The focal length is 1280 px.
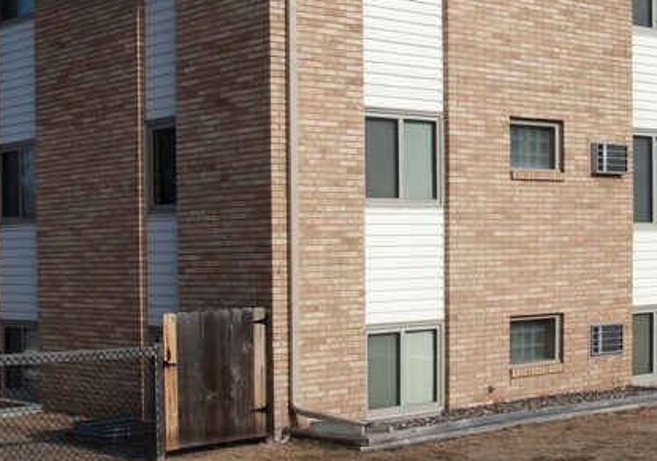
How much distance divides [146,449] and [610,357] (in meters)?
6.36

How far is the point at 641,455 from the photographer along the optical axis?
1176cm

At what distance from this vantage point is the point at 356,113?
44.5 ft

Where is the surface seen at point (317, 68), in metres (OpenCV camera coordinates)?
(-0.12, -1.68, 13.21)

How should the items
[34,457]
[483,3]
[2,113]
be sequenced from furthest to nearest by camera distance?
1. [2,113]
2. [483,3]
3. [34,457]

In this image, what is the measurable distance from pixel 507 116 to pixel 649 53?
9.33 ft

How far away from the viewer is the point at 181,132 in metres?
14.2

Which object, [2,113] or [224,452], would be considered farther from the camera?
[2,113]

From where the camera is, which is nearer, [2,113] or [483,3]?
[483,3]

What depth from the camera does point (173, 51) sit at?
14.4 m

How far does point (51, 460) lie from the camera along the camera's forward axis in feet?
39.9

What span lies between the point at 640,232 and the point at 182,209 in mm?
6116

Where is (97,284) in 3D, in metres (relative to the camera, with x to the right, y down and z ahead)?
(-2.75, 0.62, 15.80)

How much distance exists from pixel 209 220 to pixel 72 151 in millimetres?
3188

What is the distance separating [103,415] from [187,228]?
2.77 meters

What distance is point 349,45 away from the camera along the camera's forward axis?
531 inches

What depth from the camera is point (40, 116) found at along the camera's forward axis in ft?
55.4

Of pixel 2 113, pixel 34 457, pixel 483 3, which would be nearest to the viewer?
pixel 34 457

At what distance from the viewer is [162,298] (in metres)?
14.7

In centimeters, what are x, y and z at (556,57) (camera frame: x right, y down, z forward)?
(281, -212, 1545)

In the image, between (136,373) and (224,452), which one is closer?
(224,452)

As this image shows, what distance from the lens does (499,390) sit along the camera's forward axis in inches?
592

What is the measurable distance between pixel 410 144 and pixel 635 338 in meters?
4.59
